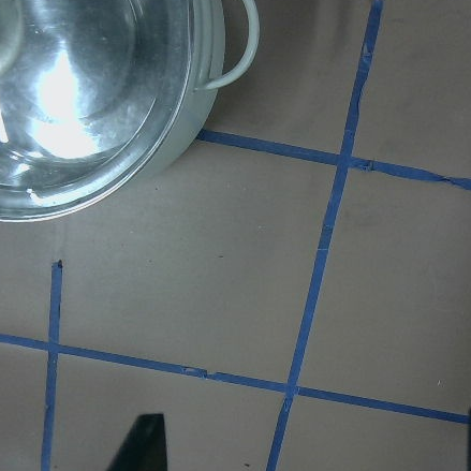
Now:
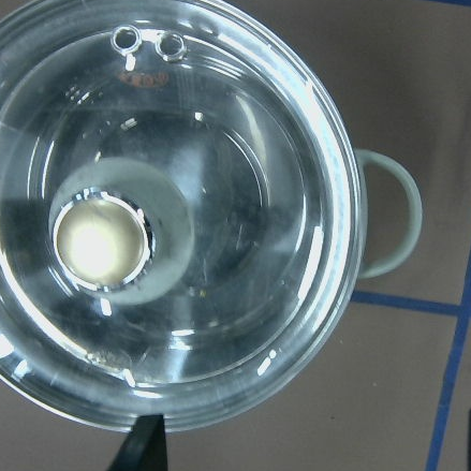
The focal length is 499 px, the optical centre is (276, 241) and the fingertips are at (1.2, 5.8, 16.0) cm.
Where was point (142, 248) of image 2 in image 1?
out of view
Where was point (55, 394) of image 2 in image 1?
out of view
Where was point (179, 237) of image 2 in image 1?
[8, 23]
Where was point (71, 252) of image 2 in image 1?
out of view
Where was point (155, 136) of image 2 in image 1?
out of view
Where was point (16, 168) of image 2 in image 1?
out of view
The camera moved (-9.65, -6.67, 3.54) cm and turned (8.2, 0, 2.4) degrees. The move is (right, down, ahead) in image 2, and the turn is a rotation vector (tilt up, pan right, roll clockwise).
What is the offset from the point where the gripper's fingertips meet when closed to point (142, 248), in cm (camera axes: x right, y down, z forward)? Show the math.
Match in image 1: out of view, so can't triangulate
Depth ≈ 21.0 cm
Right of the camera = (x − centre x) × depth ÷ focal length = (142 − 276) × 21.0 ÷ 499 = -5.6 cm
Down from the camera = (y − centre y) × depth ÷ focal length = (248 − 241) × 21.0 ÷ 499 = 0.3 cm
Offset = (right, down, depth) − fingertips = (-5.6, 0.3, 21.0) − (1.2, 5.8, 16.0) = (-6.8, -5.5, 5.0) cm
Between the fingers? no
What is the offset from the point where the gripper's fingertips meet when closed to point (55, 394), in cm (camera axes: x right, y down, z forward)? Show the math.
Match in image 1: out of view, so can't triangulate
Depth ≈ 28.6 cm
Right of the camera = (x − centre x) × depth ÷ focal length = (55 − 276) × 28.6 ÷ 499 = -12.7 cm
Down from the camera = (y − centre y) × depth ÷ focal length = (394 − 241) × 28.6 ÷ 499 = 8.8 cm
Offset = (right, down, depth) − fingertips = (-12.7, 8.8, 28.6) − (1.2, 5.8, 16.0) = (-13.9, 3.0, 12.6) cm
Between the fingers? no
